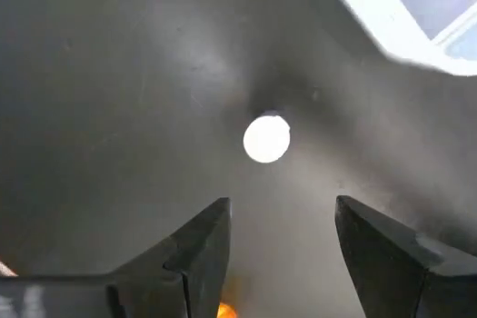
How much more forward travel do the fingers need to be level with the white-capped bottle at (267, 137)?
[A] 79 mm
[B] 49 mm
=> A
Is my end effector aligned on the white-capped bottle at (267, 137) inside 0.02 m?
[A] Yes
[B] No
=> A
